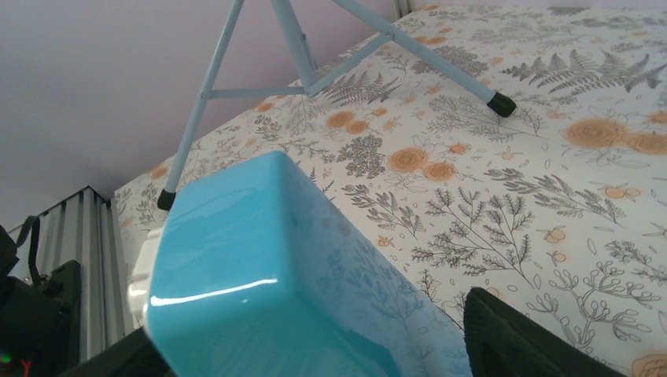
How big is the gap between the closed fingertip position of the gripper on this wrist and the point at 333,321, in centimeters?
4.0

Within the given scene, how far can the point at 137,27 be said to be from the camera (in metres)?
0.512

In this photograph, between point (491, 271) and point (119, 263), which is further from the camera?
point (119, 263)

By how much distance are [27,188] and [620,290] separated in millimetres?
744

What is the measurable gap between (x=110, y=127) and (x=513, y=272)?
2.000 ft

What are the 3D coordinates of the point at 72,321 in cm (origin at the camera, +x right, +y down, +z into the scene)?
(-26.3, 13.1, 33.5)

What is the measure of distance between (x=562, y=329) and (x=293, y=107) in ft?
1.514

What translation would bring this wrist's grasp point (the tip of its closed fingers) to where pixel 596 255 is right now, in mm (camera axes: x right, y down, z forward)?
(178, 10, 134)

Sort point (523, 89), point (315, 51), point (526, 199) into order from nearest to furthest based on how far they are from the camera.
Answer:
point (526, 199)
point (523, 89)
point (315, 51)

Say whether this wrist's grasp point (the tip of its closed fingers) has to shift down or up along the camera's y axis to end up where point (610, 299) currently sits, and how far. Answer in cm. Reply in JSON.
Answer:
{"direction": "down", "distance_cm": 3.3}

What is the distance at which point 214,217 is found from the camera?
0.063 m

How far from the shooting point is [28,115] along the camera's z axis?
0.493m

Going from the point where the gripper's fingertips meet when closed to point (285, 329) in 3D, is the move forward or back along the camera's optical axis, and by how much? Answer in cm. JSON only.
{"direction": "back", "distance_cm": 4.3}

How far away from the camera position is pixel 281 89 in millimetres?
479

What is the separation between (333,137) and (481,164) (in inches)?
7.65

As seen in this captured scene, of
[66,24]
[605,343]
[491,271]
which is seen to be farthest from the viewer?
[66,24]

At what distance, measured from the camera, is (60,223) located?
0.519 m

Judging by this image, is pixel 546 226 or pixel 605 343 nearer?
pixel 605 343

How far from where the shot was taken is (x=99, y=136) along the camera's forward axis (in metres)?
0.549

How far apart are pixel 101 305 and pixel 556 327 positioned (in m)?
0.420

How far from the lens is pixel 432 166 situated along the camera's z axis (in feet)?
1.140

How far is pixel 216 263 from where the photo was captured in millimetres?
55

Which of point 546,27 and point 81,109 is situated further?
point 81,109

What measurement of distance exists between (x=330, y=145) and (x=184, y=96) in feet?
1.043

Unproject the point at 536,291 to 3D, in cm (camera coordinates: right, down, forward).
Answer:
(13.6, 6.8, 22.5)

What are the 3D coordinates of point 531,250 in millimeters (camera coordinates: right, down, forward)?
(145, 44, 247)

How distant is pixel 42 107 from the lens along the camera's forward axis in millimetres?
496
